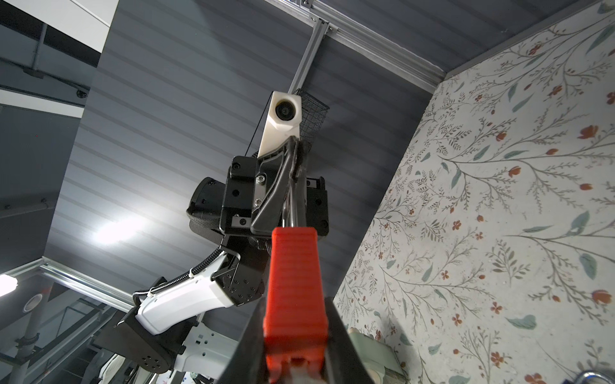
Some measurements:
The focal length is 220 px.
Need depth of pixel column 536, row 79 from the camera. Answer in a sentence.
The estimated depth of pixel column 536, row 79 from the camera is 32.8 cm.
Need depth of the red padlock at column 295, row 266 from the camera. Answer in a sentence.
The estimated depth of the red padlock at column 295, row 266 from the camera is 8.3 cm.
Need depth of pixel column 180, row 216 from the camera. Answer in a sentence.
The estimated depth of pixel column 180, row 216 from the camera is 69.9 cm.
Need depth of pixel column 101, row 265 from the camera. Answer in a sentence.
The estimated depth of pixel column 101, row 265 from the camera is 71.2 cm.
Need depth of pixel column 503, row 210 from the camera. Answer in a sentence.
The estimated depth of pixel column 503, row 210 from the camera is 29.6 cm.
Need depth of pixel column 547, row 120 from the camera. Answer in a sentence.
The estimated depth of pixel column 547, row 120 from the camera is 28.9 cm.
